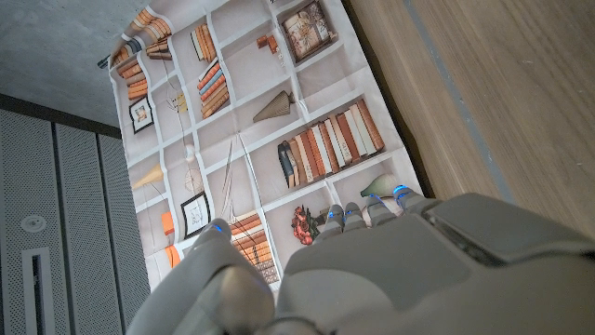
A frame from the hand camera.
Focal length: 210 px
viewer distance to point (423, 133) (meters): 0.408
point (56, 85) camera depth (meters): 1.039
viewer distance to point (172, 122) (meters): 0.692
